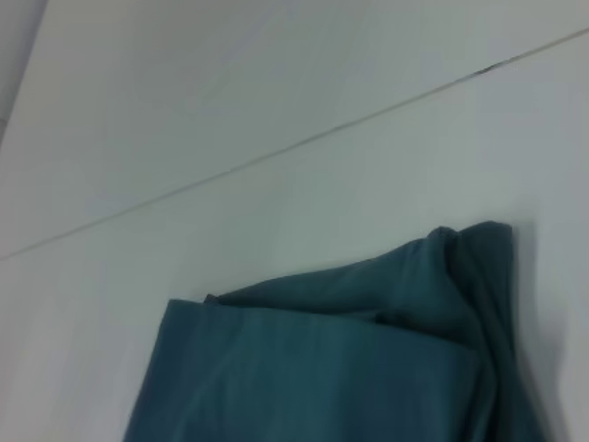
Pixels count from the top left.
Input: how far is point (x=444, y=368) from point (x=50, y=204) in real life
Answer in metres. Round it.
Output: ~0.56 m
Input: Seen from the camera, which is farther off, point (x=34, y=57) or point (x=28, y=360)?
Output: Point (x=34, y=57)
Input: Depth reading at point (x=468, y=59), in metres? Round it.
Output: ~0.49 m
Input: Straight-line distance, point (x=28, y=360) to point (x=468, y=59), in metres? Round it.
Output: ~0.47 m
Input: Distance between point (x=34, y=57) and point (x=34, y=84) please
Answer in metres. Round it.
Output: ~0.06 m
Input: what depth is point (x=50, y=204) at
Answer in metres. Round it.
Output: ~0.85 m
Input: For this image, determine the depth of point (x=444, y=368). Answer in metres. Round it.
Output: ~0.40 m
